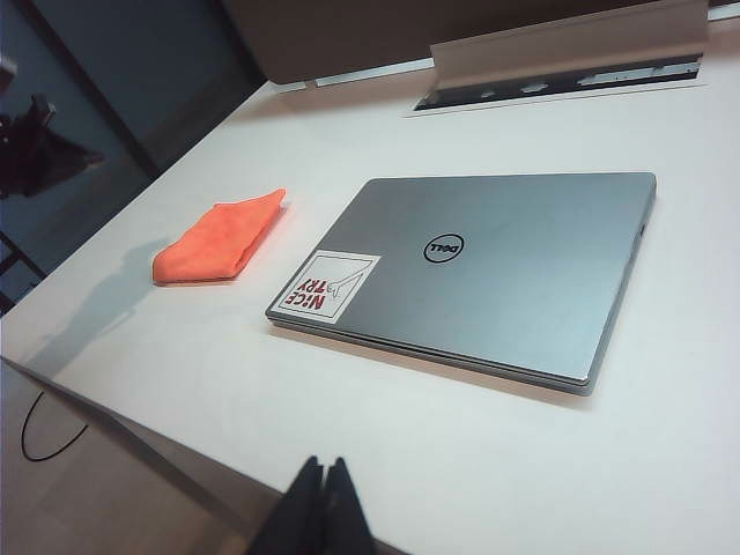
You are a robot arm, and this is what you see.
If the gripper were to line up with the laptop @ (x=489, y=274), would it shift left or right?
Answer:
right
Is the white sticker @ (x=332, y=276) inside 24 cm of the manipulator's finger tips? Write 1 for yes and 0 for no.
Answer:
0
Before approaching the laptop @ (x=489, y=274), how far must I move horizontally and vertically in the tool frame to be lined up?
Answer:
10.0 cm right; 15.5 cm down
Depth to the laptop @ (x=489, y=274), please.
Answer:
about 45.4 cm
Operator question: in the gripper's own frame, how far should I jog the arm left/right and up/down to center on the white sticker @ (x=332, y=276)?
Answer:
4.5 cm left; 20.3 cm down
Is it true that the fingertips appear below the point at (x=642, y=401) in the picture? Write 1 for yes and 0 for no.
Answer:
1
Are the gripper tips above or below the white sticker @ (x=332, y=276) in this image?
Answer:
below
